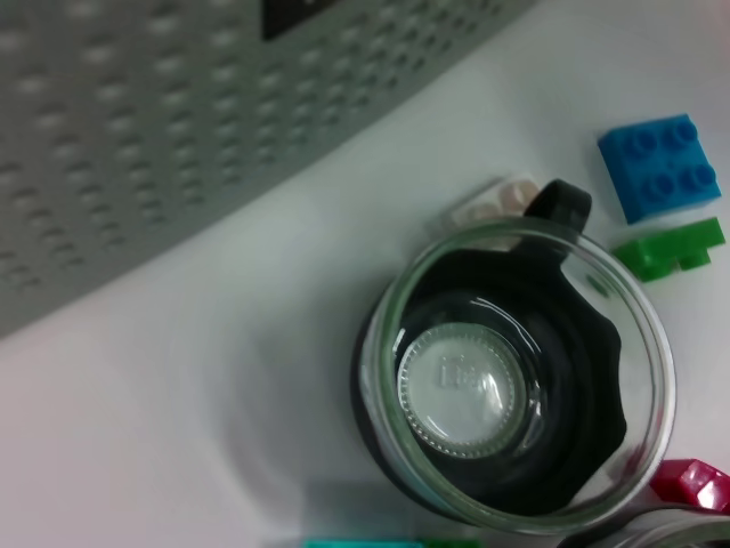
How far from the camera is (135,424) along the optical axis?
187mm

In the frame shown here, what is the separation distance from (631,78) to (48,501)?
0.745ft

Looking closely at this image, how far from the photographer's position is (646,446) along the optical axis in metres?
0.171

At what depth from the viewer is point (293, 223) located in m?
0.209

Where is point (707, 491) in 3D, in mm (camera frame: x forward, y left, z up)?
(200, -100, -61)

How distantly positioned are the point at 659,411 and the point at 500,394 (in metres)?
0.048

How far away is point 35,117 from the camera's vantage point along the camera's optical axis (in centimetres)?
10.5

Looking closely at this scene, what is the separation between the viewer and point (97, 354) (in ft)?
0.621

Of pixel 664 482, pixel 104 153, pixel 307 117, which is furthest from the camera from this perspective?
pixel 664 482

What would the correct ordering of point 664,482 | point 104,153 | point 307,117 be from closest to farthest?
point 104,153, point 307,117, point 664,482

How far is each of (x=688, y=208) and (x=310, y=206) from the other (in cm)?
12.7

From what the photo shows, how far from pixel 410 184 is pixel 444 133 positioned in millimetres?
22

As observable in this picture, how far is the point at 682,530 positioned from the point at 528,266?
75 millimetres

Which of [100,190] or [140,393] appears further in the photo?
[140,393]

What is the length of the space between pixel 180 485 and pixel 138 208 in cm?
7.6

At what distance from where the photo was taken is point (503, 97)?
0.770 ft

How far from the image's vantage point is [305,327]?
0.202 meters

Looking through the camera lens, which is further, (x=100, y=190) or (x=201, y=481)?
(x=201, y=481)

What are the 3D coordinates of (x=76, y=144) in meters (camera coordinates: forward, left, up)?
(0.118, 0.047, 0.023)

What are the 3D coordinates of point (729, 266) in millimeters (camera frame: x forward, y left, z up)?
(235, -125, 4)

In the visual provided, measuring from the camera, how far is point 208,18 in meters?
0.110

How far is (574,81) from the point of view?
0.795 feet

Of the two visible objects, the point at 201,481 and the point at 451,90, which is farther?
the point at 451,90
